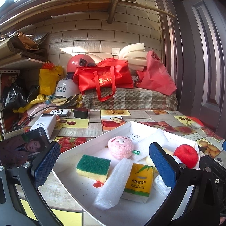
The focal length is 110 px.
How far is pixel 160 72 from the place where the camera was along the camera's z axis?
0.708 meters

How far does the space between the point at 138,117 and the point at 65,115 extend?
365 mm

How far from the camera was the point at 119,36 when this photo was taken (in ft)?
2.952

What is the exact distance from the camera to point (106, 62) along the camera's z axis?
720mm

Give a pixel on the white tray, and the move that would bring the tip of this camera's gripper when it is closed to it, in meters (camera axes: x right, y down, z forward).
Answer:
[93, 140], offset (-0.036, 0.031, 0.115)

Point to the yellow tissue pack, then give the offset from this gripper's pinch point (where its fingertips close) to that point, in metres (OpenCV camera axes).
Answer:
(138, 180), offset (0.054, 0.076, 0.018)

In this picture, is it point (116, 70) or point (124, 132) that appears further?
point (116, 70)

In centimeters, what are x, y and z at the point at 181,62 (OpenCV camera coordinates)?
(58.9, -42.4, 69.6)

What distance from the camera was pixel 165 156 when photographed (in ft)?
0.267

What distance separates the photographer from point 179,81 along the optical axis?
757mm

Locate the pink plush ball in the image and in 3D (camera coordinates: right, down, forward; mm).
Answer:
[120, 147], at (18, 73, 223)

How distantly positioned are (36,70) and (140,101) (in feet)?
3.408

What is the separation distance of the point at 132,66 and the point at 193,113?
2.263 ft

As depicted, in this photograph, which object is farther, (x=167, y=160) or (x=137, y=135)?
(x=137, y=135)

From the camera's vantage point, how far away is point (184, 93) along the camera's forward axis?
2.446ft

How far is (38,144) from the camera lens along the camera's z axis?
19.1cm

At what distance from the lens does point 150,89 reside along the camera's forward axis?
75.2cm

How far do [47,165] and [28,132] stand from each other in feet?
0.575

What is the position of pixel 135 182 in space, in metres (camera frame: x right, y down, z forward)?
(0.039, 0.113, 0.145)

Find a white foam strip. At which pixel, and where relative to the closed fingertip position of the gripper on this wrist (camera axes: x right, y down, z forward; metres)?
(114, 184), offset (0.015, 0.060, -0.009)

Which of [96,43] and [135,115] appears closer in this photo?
[135,115]

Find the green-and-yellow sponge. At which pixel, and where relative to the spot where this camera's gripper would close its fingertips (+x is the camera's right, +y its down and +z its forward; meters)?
(93, 167), offset (-0.023, 0.061, 0.041)
